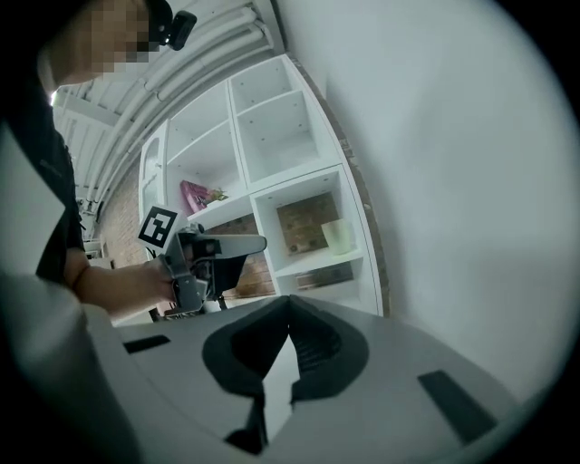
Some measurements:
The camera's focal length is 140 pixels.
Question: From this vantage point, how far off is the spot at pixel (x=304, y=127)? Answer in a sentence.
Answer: Looking through the camera, the spot at pixel (x=304, y=127) is about 55.5 centimeters away.

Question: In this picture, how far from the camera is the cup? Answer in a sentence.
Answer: The cup appears at a camera distance of 37.0 centimeters.

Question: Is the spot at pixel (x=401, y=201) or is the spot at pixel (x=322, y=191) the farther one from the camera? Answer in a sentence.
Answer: Measured from the camera, the farther of the spot at pixel (x=401, y=201) and the spot at pixel (x=322, y=191) is the spot at pixel (x=322, y=191).

